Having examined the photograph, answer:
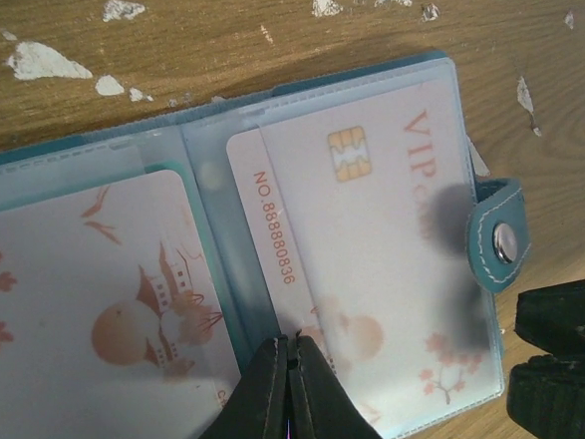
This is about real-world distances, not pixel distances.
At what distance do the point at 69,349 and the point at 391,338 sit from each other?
73mm

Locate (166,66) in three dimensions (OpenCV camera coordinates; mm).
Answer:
(-28, -34, 85)

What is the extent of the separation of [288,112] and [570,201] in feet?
0.421

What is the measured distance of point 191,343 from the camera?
0.261 feet

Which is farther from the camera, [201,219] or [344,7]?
[344,7]

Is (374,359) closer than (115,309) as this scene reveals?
No

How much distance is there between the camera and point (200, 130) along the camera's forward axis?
0.079 m

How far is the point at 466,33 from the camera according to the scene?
122 mm

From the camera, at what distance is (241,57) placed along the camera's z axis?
0.092 metres

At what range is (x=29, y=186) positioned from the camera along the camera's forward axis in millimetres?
65

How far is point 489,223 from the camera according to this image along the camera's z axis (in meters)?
0.090

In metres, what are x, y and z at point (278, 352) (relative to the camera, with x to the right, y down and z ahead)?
(-0.003, 0.029, 0.084)

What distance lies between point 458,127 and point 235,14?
59mm

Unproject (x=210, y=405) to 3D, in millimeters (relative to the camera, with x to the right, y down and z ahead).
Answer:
(-17, 39, 81)

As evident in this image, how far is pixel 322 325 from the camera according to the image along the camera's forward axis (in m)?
0.094

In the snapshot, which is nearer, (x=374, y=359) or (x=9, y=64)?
(x=9, y=64)

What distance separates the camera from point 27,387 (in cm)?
6.7

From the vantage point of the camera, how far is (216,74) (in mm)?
90

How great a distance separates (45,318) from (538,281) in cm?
15.8

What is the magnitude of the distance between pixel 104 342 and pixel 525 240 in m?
0.101
